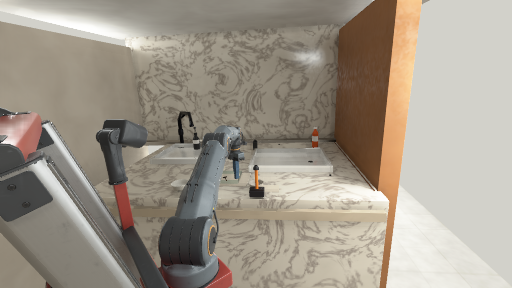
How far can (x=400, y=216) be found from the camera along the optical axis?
278.1cm

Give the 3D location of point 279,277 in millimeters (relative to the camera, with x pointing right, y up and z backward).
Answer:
(156, -884, -1591)

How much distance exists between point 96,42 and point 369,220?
104.01 inches

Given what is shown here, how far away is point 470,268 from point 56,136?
113.79 inches

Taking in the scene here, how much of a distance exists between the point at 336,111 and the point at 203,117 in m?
1.500

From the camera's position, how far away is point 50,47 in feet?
5.762

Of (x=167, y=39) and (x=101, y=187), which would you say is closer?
(x=101, y=187)

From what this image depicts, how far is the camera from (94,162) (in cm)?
215.4

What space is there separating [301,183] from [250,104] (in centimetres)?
134.3

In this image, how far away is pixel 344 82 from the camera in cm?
224.7

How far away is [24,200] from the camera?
0.265 metres

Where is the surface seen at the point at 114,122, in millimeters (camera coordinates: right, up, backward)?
(-400, 61, -679)

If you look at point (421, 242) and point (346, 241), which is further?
point (421, 242)

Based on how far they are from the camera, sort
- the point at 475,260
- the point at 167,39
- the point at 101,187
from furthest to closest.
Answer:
1. the point at 167,39
2. the point at 475,260
3. the point at 101,187

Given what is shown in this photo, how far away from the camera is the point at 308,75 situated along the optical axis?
257.2 centimetres

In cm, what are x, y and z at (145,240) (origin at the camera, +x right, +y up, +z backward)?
(-74.6, -65.2, -162.3)

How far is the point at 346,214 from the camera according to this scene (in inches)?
54.70

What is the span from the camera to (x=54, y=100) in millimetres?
1782

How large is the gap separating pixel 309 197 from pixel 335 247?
1.188 feet

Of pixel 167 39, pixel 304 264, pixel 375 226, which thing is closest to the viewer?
pixel 375 226

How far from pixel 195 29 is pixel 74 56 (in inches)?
41.92

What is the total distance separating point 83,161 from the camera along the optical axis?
203.5cm

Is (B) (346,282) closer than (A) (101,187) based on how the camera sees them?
Yes
